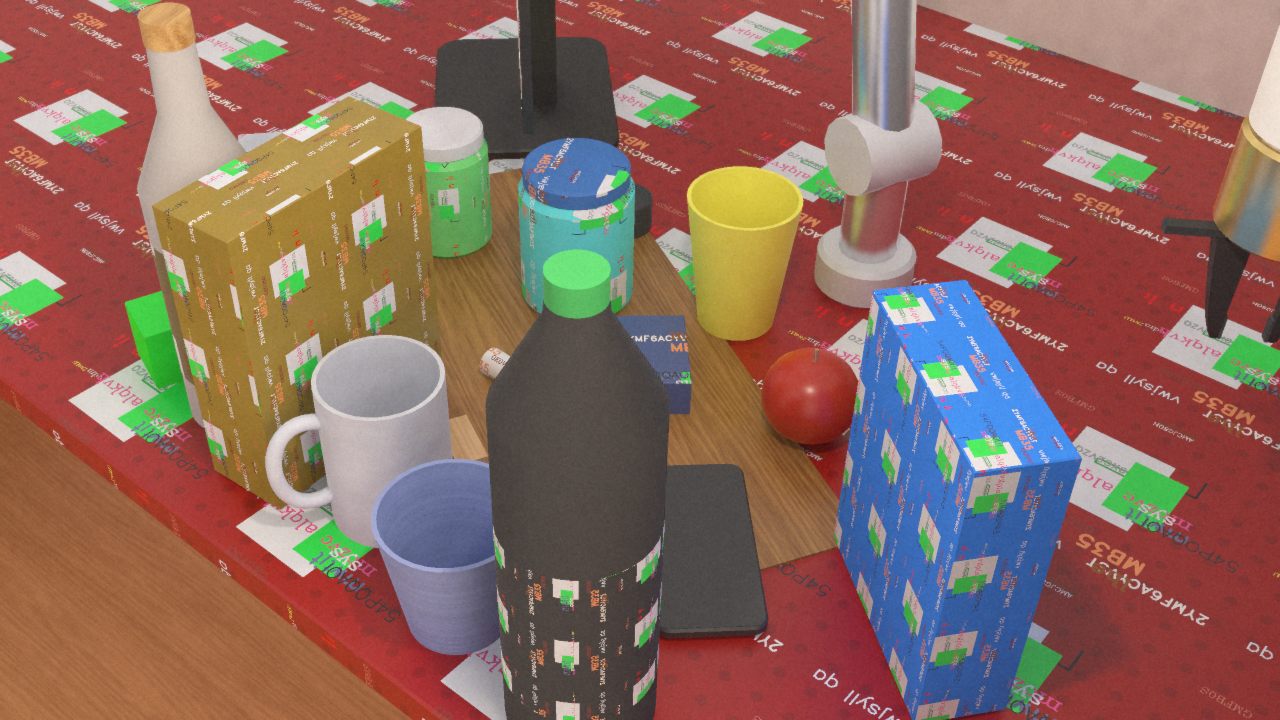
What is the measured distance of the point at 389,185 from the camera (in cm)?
89.2

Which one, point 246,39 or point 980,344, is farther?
point 246,39

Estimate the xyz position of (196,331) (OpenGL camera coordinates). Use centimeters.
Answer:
(-27.4, 1.8, -86.8)

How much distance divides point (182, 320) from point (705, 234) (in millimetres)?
367

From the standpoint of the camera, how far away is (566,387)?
630 mm

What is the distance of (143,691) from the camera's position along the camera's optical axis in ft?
5.614

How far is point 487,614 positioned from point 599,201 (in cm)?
33.5

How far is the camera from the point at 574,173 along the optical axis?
103.3 centimetres

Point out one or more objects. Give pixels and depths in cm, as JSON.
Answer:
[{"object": "cup", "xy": [442, 535], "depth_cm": 86.9}, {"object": "bottle", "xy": [578, 506], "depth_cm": 65.4}]

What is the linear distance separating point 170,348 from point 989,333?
58.1cm

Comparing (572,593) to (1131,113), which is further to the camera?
(1131,113)

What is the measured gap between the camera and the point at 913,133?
103.8cm

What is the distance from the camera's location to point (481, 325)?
3.561 feet

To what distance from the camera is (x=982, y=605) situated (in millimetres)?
750

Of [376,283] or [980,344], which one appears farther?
[376,283]

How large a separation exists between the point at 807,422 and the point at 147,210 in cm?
44.9

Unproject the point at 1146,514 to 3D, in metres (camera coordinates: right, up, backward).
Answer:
(0.341, -0.104, -0.947)

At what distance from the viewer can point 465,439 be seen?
0.943 metres
